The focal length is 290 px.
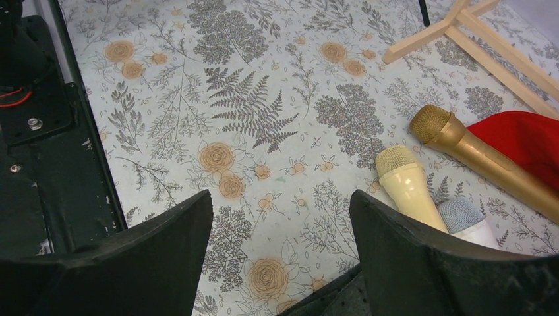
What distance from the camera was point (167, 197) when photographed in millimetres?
312

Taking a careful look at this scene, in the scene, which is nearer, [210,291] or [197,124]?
[210,291]

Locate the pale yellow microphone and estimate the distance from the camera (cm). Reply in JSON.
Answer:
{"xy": [407, 186], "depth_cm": 29.7}

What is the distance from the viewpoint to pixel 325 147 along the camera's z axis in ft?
1.167

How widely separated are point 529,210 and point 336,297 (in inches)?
10.78

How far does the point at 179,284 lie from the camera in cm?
10.3

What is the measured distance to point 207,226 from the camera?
0.140 m

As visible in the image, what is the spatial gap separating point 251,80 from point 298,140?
11.0 centimetres

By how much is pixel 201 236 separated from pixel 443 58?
46.7 cm

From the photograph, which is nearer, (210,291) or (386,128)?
(210,291)

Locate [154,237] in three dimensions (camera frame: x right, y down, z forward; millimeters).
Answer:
(-39, 23, 86)

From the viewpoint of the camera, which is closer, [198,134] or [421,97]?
[198,134]

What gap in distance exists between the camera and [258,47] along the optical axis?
41.5cm

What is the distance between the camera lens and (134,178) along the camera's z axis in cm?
31.8

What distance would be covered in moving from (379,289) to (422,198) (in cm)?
21.8

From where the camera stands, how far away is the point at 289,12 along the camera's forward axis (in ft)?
1.481

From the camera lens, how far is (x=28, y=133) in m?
0.318

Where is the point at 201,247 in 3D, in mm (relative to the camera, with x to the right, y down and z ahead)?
(-37, 39, 129)
